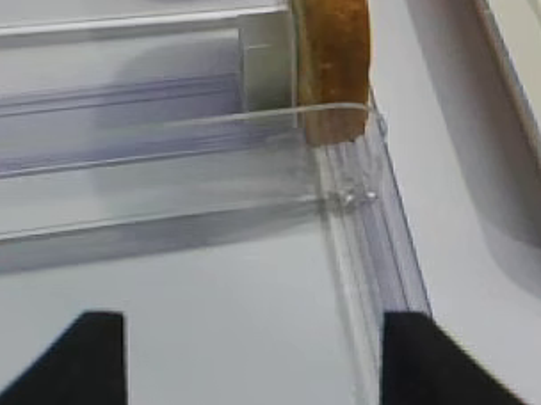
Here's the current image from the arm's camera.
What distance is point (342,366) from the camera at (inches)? The depth is 12.4 inches.
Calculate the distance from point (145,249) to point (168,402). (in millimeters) About 62 millimeters.
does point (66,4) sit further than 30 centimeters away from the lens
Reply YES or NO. YES.
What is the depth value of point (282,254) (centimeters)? Somewhere near 33.9 centimeters.
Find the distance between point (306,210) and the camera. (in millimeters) Maybe 348 millimeters.
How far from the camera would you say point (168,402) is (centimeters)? Point (168,402) sits about 30.9 centimeters away.
